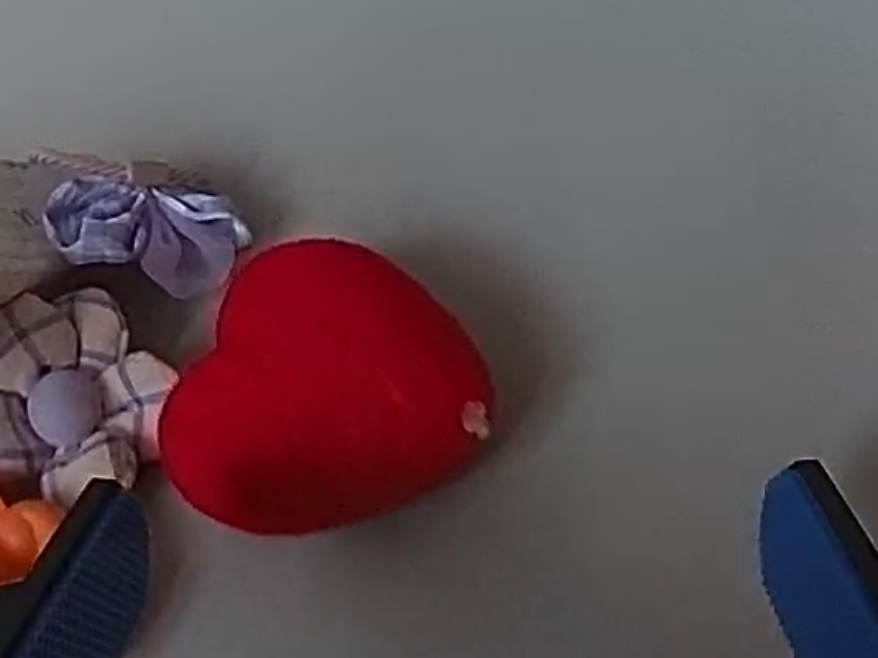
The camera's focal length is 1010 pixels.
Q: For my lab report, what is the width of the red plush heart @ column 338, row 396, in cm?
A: Maybe 4.0 centimeters.
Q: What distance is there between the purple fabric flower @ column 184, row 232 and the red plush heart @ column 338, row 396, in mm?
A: The distance is about 55 millimeters.
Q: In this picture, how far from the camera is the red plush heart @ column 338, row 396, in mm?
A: 140 millimeters, roughly.
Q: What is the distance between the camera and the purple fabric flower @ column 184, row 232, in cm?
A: Roughly 17.8 centimeters.
